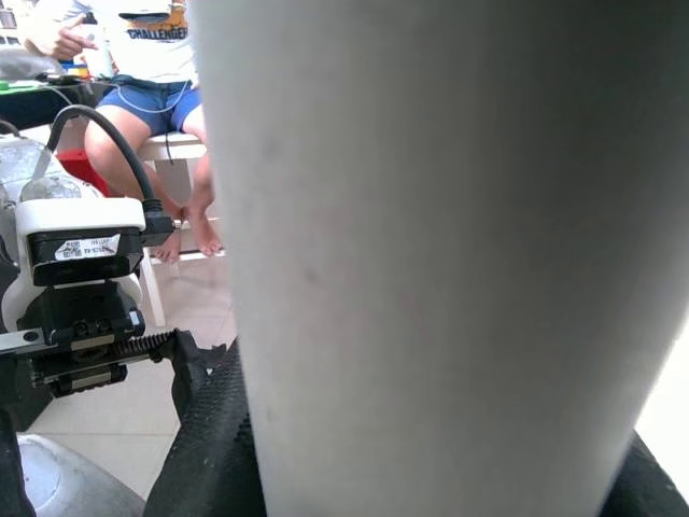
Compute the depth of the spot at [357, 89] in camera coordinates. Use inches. Somewhere near 1.7 in.
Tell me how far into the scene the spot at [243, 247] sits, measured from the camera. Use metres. About 0.055 m from the camera.
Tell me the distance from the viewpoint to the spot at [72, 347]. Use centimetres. 19.9 cm from the camera.
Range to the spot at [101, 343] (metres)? About 0.206 m.
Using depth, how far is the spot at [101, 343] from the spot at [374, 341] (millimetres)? Roughly 197 mm.
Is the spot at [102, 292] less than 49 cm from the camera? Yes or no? Yes.
